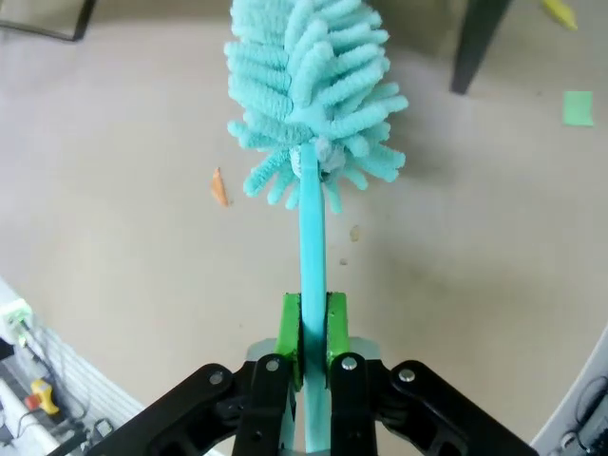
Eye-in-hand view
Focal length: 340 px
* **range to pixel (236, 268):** 273 millimetres
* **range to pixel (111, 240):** 317 millimetres
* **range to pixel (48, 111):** 329 millimetres
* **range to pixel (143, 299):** 315 millimetres
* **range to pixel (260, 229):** 260 millimetres
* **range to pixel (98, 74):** 291 millimetres
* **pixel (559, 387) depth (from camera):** 203 millimetres
